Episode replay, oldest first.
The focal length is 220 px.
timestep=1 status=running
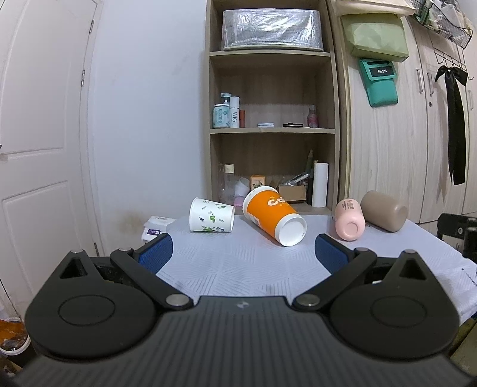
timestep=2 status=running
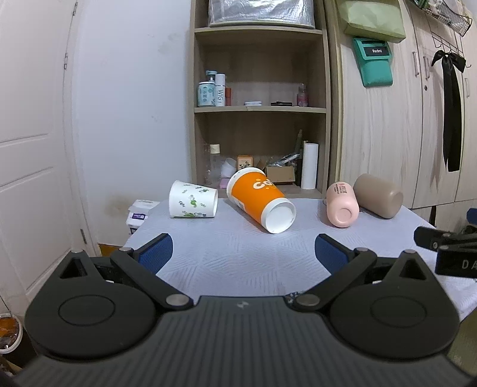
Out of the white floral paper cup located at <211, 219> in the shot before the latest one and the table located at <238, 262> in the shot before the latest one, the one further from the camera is the white floral paper cup.
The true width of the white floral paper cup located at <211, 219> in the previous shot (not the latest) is 6.3cm.
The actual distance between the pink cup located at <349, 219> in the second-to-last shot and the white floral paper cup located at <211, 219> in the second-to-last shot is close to 26.9cm.
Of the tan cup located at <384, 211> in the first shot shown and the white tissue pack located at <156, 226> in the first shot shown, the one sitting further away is the white tissue pack.
